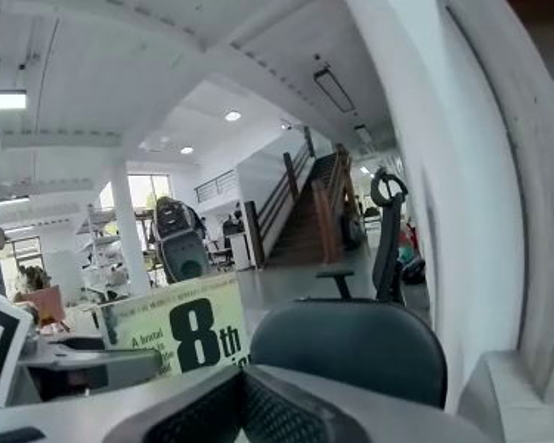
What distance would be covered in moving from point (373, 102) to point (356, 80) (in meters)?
0.848

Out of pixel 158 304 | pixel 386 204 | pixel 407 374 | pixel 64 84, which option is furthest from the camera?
pixel 64 84

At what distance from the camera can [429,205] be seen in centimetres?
87.6

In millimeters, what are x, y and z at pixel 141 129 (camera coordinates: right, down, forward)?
(-1677, -1239, 2488)

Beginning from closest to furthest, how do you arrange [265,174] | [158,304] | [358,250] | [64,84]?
[158,304] < [64,84] < [358,250] < [265,174]

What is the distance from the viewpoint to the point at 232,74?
2.123m

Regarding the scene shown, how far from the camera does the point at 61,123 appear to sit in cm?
191.1

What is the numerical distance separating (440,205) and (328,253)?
2692 mm

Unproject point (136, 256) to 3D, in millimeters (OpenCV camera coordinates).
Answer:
(-2125, 482, 2954)

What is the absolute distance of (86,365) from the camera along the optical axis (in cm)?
11.0

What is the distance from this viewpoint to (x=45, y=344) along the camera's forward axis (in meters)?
0.110

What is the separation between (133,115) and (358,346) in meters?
3.309

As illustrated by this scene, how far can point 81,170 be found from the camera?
311.9cm

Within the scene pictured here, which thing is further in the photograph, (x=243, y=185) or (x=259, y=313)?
(x=243, y=185)

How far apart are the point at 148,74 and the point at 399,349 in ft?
9.213

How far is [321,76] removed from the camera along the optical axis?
7.393ft

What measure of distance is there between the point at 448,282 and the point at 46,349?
818 millimetres

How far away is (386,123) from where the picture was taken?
4567mm

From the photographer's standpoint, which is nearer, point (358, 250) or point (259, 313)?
point (259, 313)

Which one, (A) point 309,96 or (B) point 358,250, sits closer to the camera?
(A) point 309,96

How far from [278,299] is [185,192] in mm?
5632

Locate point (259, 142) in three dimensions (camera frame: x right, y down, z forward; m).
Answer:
(-0.503, -2.425, 6.782)

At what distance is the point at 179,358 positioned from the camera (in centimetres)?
19.7
